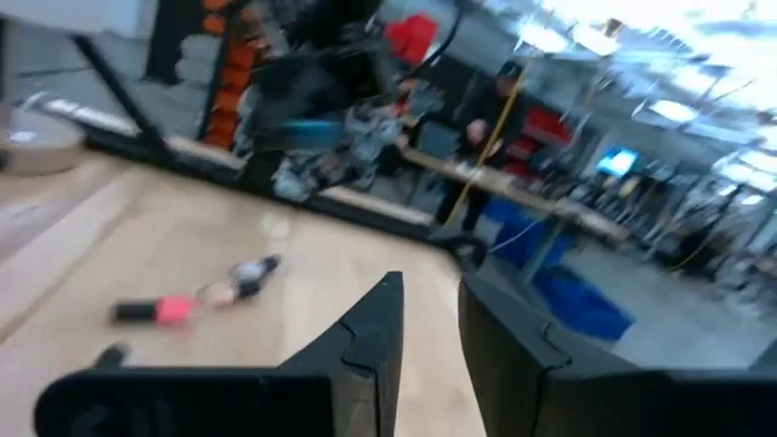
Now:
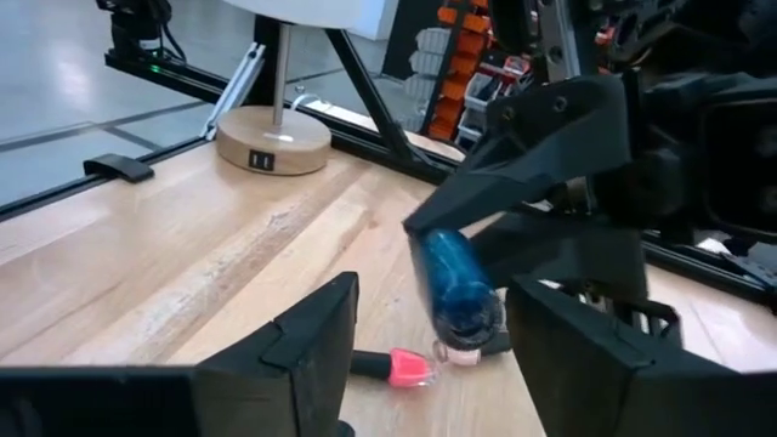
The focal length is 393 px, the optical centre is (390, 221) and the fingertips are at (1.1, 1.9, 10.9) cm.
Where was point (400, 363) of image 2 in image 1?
[169, 307]
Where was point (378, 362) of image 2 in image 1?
[147, 307]
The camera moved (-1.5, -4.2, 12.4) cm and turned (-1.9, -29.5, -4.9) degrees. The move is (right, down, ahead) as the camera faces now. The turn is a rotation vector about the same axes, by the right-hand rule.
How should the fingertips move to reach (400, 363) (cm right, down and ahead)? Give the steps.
Same point in image 1: (169, 307)
Lens distortion: small
With the camera's turn undone = (169, 307) rotated by (1.9, 29.5, 4.9) degrees = (386, 274)
Disparity in y = 274 - 363 = -89 px
Pixels from centre = 274 - 221 = 53 px
Depth = (focal length * move down - pixels from centre * move ahead) / disparity = (393 * (-4.2) - 53 * 12.4) / (-89) = (-1650.6 - 657.2) / (-89) = -2307.8 / (-89) = 25.9 cm
Right of the camera = (x - centre x) * depth / focal length = (400 - 390) * 25.9 / 393 = 0.7 cm
Down from the camera = (y - centre y) * depth / focal length = (363 - 221) * 25.9 / 393 = 9.4 cm
Offset = (right, down, depth) - fingertips = (0.7, 9.4, 25.9) - (1.1, 1.9, 10.9) = (-0.4, 7.5, 15.0) cm
Between the fingers? no
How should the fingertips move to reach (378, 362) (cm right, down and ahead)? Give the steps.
Same point in image 1: (147, 307)
Lens distortion: small
With the camera's turn undone = (147, 307) rotated by (1.9, 29.5, 4.9) degrees = (370, 271)
Disparity in y = 271 - 362 = -91 px
Pixels from centre = 271 - 221 = 50 px
Depth = (focal length * move down - pixels from centre * move ahead) / disparity = (393 * (-4.2) - 50 * 12.4) / (-91) = (-1650.6 - 620) / (-91) = -2270.6 / (-91) = 25.0 cm
Right of the camera = (x - centre x) * depth / focal length = (378 - 390) * 25.0 / 393 = -0.8 cm
Down from the camera = (y - centre y) * depth / focal length = (362 - 221) * 25.0 / 393 = 9.0 cm
Offset = (right, down, depth) - fingertips = (-0.8, 9.0, 25.0) - (1.1, 1.9, 10.9) = (-1.9, 7.1, 14.1) cm
Between the fingers? no
